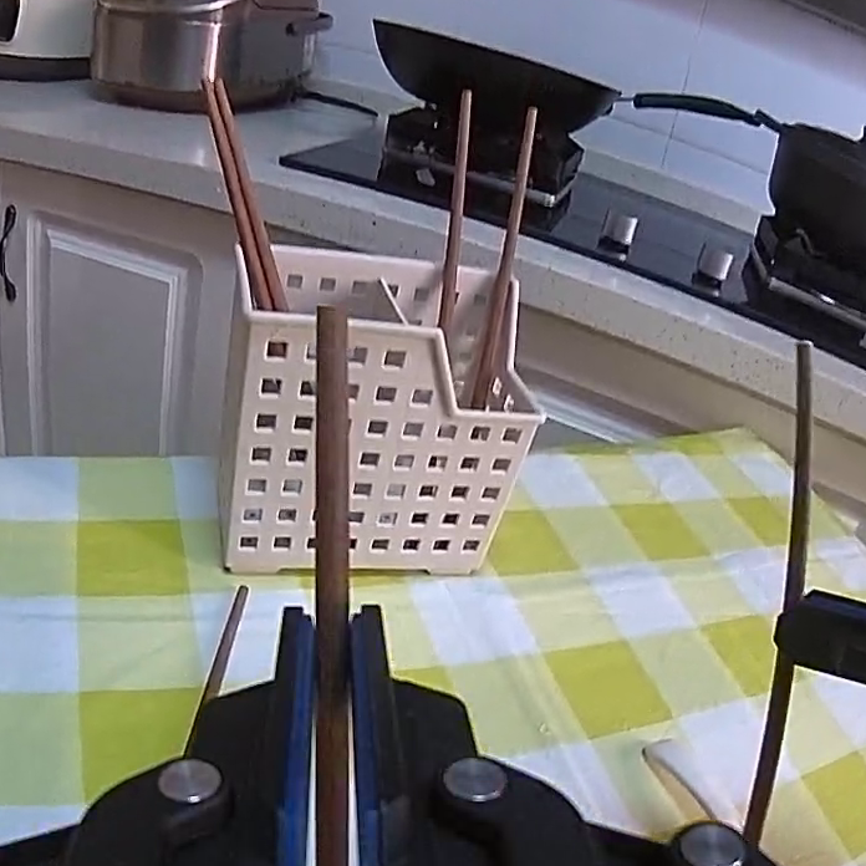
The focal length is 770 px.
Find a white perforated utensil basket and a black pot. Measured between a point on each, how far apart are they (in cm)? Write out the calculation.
White perforated utensil basket: pixel (436, 470), depth ≈ 36.7 cm
Black pot: pixel (865, 212), depth ≈ 64.8 cm
Gap across the image ≈ 57.9 cm
Depth gap = 64.8 - 36.7 = 28.1 cm
Distance = √(gap across the image² + depth gap²) = √(57.9² + 28.1²) = 64.4 cm
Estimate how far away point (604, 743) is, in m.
0.329
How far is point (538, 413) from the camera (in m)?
0.359
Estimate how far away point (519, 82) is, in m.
0.733
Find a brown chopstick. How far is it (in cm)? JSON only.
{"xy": [505, 268], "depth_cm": 39.1}
